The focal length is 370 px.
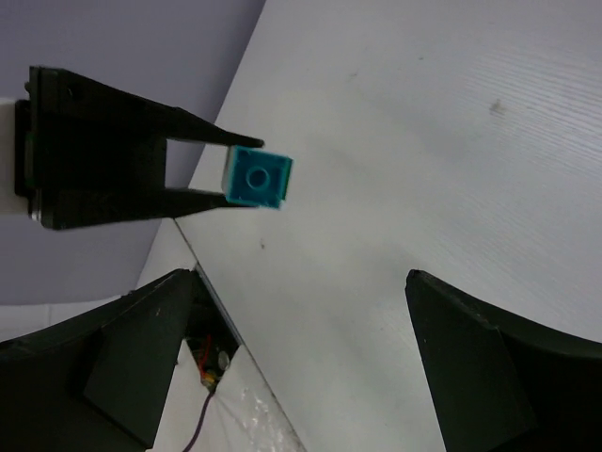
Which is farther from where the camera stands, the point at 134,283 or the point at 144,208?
the point at 134,283

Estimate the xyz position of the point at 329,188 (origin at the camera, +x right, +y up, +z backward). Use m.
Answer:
(0.041, 0.046, -0.479)

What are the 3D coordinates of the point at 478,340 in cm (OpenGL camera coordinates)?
(4.3, -2.7, -8.7)

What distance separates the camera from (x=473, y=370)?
0.090 meters

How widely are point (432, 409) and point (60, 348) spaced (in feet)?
1.183

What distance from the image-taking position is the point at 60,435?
2.78 inches

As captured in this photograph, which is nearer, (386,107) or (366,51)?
(386,107)

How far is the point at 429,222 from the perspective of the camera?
0.374 metres

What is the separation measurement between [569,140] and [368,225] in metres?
0.203

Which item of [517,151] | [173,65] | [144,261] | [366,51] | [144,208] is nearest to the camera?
[144,208]

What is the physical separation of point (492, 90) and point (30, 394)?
394mm

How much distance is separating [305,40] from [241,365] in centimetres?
50.1

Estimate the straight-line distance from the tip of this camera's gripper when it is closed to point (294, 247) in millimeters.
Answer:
364

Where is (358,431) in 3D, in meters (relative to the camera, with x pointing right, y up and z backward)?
(0.067, -0.227, -0.403)

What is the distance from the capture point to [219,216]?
664 millimetres

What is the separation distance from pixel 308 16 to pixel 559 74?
369mm

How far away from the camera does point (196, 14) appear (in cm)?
64.0

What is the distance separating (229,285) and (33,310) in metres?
0.437

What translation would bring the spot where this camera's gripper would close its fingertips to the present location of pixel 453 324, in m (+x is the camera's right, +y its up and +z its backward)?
(0.043, -0.007, 0.048)

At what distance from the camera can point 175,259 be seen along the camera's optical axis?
2.524 ft

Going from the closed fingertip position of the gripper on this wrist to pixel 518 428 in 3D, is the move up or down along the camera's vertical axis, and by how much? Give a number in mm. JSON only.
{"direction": "down", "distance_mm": 19}

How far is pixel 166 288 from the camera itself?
122 mm

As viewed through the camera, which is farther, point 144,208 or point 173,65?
point 173,65

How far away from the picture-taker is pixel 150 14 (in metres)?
0.606

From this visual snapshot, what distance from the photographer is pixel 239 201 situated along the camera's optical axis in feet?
0.702

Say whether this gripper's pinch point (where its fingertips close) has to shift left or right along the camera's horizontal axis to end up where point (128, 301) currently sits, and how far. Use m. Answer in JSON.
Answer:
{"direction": "left", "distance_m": 0.049}

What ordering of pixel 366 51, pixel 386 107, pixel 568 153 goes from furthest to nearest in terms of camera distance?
pixel 366 51, pixel 386 107, pixel 568 153
